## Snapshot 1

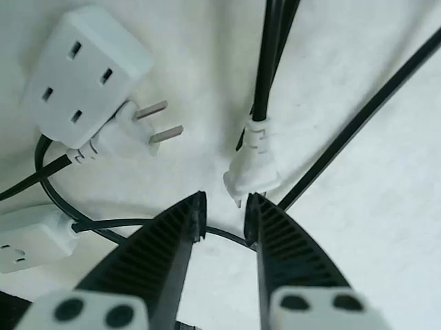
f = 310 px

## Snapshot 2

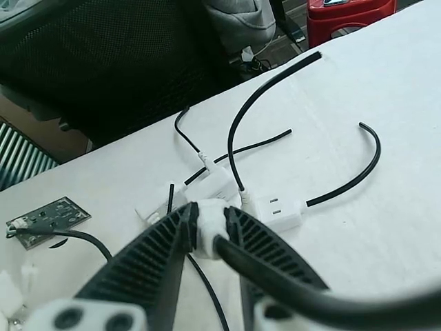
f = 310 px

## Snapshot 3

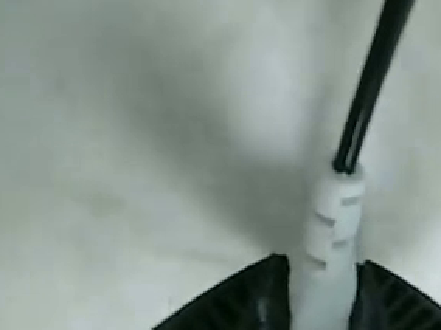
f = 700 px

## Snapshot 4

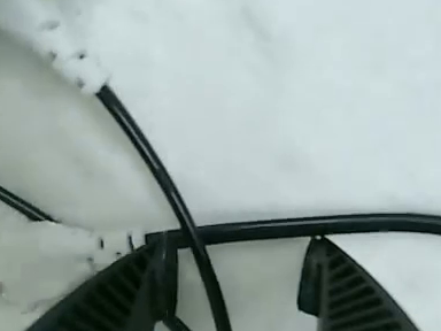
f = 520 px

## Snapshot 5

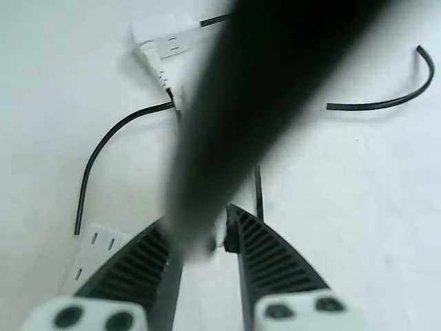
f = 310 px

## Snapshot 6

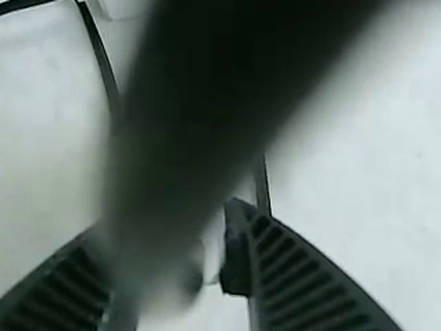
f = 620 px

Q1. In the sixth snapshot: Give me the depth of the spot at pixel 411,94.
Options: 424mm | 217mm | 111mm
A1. 217mm

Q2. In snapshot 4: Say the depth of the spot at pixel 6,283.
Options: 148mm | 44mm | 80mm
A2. 148mm

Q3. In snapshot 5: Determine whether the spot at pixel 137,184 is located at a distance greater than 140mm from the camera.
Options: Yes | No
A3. Yes

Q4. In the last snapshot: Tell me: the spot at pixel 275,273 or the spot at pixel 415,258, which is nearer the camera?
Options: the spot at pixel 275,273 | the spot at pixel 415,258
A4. the spot at pixel 275,273

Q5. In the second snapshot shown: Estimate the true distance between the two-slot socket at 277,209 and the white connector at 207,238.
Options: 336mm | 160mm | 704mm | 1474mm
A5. 160mm

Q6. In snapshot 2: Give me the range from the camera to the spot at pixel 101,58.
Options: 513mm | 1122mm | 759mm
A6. 513mm

